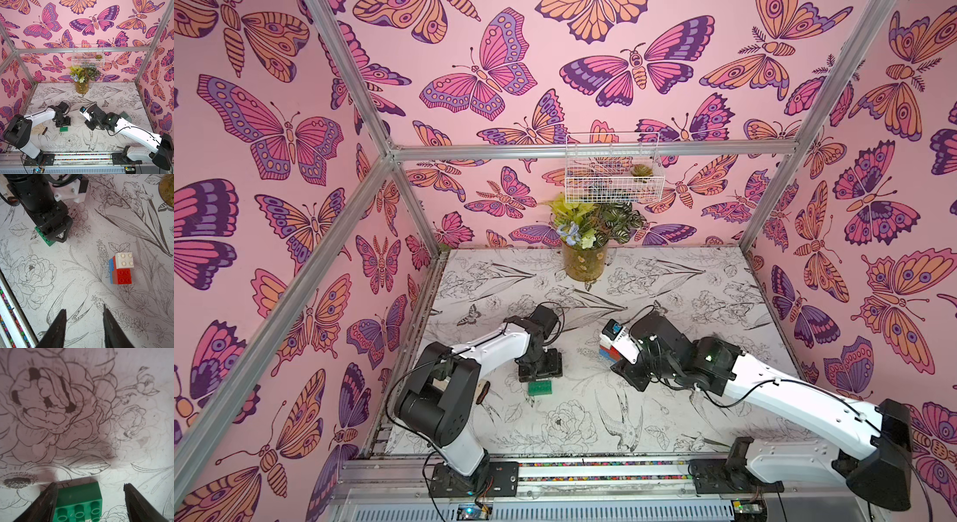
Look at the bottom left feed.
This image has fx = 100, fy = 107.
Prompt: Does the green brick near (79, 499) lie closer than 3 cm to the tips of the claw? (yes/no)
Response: Yes.

